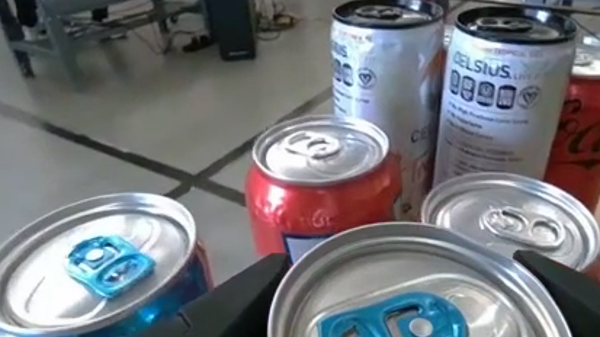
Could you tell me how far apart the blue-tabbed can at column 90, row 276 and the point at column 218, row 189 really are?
Around 202.1 centimetres
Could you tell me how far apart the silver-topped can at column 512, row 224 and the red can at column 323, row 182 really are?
Around 6.7 centimetres
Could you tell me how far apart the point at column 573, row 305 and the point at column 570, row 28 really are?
Around 17.1 centimetres
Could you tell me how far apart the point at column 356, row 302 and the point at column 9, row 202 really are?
Around 241.2 centimetres
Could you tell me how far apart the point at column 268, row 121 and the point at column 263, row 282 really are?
Around 259.8 centimetres
